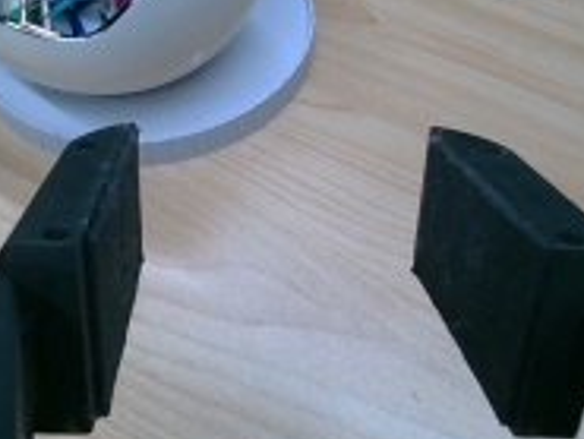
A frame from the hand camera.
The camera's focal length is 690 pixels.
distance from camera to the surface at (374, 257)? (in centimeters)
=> Approx. 27.4 cm
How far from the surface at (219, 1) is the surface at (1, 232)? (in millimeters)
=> Approx. 128 mm
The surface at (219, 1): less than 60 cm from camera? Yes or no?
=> Yes
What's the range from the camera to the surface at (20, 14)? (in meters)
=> Approx. 0.288 m
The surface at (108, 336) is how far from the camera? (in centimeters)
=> Approx. 8.2 cm
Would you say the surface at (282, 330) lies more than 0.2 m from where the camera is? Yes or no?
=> Yes
